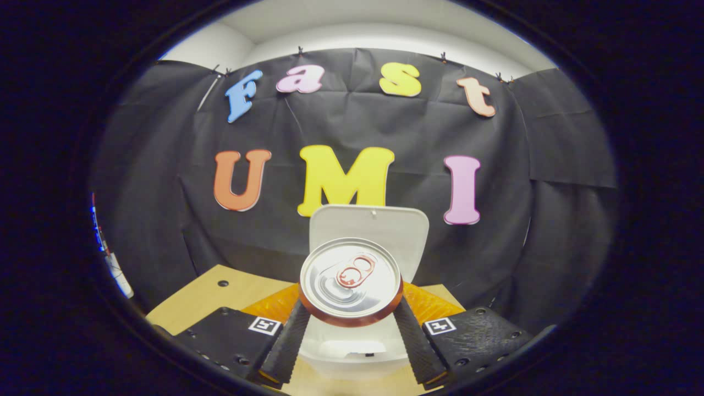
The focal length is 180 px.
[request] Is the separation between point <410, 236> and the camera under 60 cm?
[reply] yes
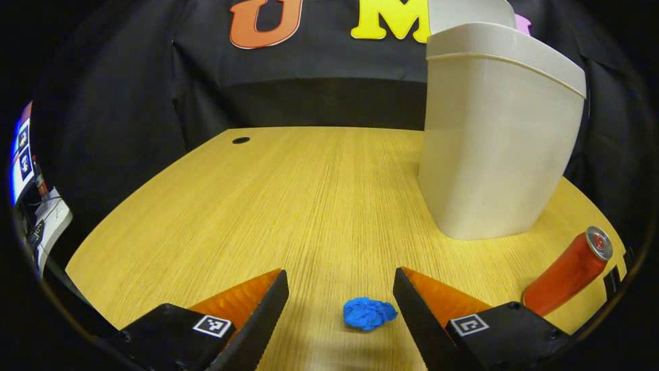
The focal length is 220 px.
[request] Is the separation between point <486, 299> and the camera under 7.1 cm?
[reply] no
